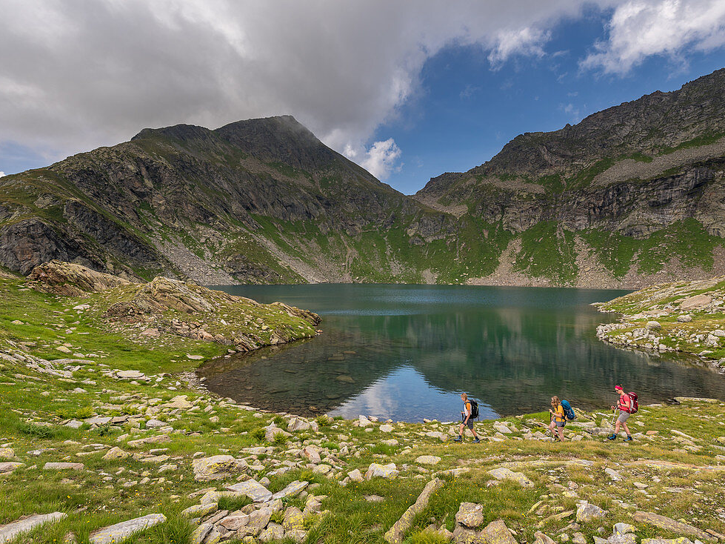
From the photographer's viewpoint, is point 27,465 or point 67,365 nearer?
point 27,465

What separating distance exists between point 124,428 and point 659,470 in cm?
2422

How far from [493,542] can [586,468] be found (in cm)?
708

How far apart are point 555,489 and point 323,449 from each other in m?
10.4

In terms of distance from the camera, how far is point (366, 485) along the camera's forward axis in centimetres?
1147

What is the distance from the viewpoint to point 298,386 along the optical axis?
34613 mm

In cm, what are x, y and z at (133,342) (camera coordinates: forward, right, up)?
(4121, -2877, -904)

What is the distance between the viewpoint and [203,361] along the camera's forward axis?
4152cm

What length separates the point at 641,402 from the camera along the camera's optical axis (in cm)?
3034

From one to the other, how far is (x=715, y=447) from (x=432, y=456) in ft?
54.9

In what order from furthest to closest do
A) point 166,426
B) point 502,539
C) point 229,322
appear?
point 229,322, point 166,426, point 502,539

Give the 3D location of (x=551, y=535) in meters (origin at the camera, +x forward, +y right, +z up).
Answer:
(7.72, 4.60, -6.43)

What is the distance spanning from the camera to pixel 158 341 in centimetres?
4314

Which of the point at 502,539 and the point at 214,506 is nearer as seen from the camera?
the point at 502,539

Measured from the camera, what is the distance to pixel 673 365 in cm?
4127

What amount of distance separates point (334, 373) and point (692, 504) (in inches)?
1353

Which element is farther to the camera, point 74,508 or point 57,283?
point 57,283

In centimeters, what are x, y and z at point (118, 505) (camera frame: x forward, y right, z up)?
(916, -681, -657)

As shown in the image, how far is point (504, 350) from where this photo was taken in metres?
51.8

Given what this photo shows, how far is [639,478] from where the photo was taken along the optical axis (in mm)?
10865

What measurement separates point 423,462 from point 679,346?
180ft

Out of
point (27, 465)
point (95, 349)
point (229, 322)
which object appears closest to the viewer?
point (27, 465)

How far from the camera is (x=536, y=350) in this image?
168ft
